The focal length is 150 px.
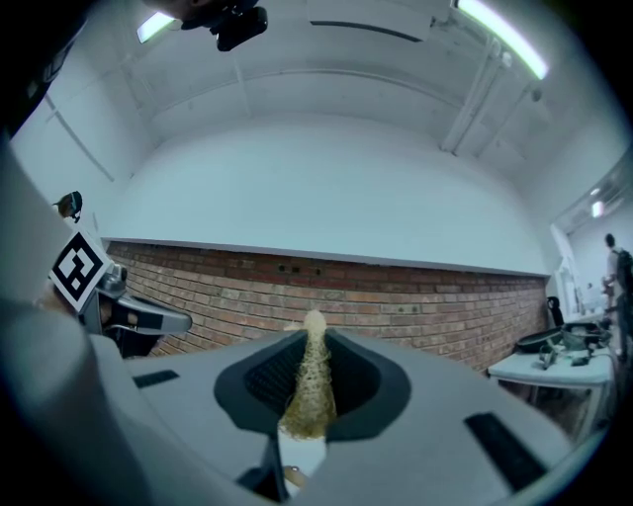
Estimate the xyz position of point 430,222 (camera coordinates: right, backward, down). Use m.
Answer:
(0.672, -0.752, -0.196)

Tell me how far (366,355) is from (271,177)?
1017mm

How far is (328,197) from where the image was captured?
2.617 ft

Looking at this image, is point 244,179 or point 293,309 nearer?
point 293,309

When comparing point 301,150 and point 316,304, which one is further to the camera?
point 301,150

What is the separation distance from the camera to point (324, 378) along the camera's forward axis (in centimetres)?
8.8

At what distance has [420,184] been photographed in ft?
2.888

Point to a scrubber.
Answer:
[310, 389]

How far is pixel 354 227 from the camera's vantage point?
72.3 cm

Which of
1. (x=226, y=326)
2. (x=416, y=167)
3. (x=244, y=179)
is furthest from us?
(x=416, y=167)

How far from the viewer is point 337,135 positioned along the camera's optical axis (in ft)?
3.554

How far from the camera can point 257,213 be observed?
0.752 meters

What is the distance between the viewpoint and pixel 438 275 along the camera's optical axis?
770 mm

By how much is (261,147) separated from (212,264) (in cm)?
96.5

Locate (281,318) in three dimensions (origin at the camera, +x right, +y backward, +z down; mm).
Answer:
(-173, -685, 305)

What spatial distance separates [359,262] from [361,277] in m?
0.092

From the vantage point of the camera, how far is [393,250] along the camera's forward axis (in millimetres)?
679

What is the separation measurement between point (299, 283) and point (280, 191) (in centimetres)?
53.2
